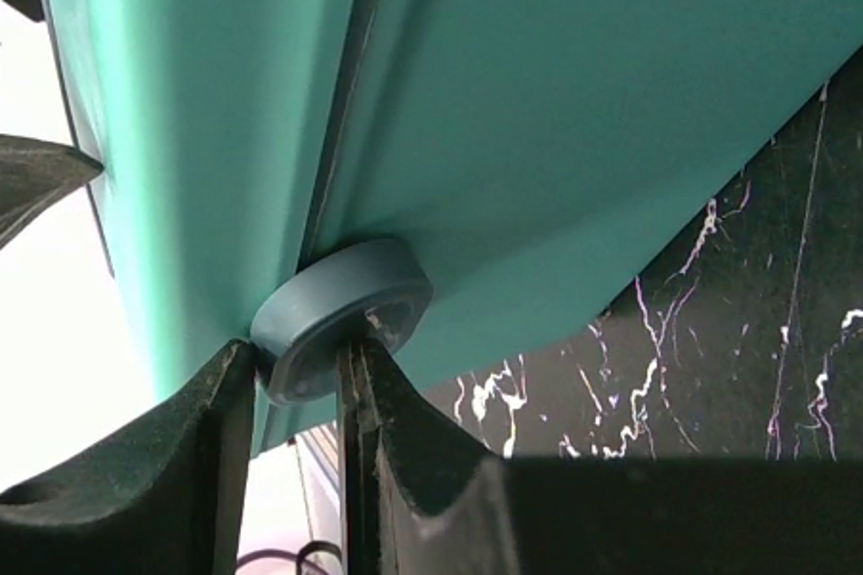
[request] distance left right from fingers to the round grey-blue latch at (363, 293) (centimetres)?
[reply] right: 1.3 centimetres
